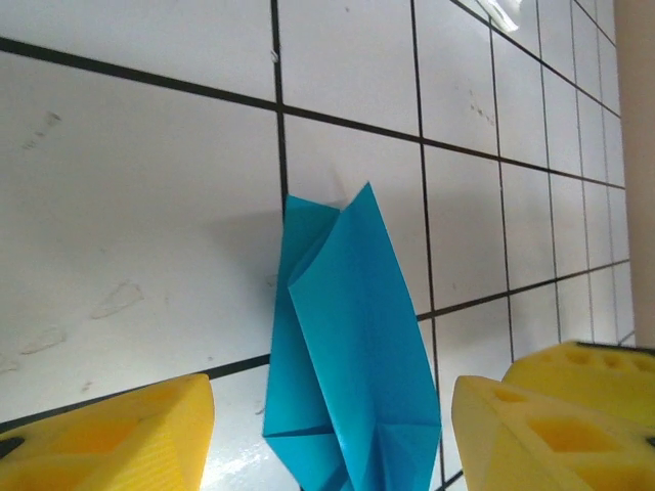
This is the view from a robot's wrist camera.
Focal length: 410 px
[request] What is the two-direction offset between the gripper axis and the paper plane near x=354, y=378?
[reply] Right 0.9 centimetres, down 4.3 centimetres
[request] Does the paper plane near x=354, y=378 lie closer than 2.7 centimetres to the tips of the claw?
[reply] No
